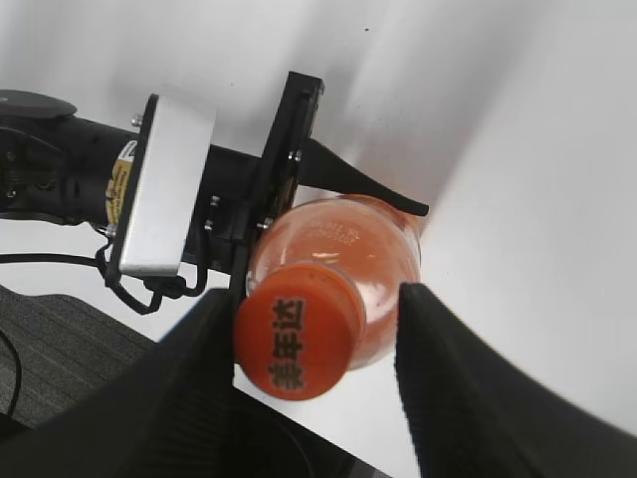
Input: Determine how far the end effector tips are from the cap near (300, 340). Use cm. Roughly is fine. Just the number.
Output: 1
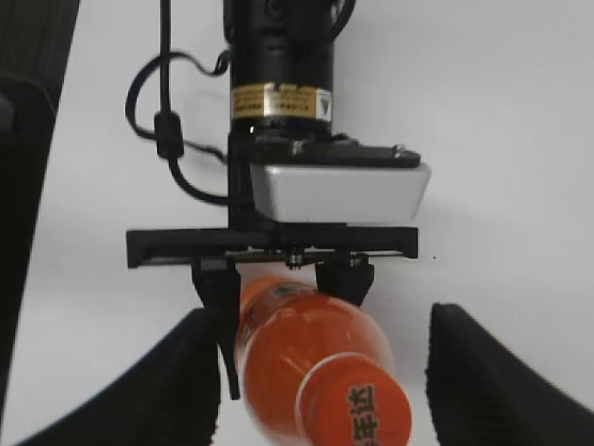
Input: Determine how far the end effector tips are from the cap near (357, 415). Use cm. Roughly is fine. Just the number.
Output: 3
